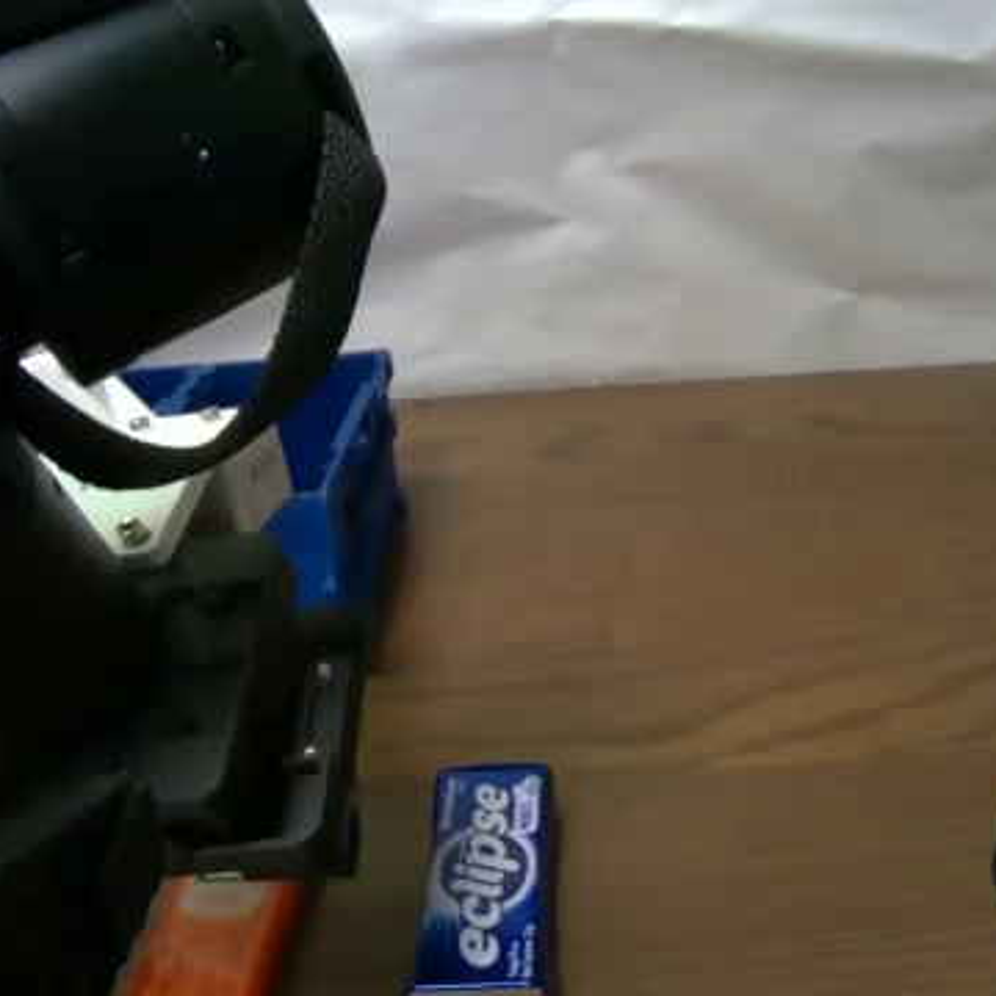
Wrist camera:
[INFO] viewer distance to the blue pack located at (488,878): 26 cm
[INFO] hand lateral shift for the blue pack located at (488,878): left: 3 cm
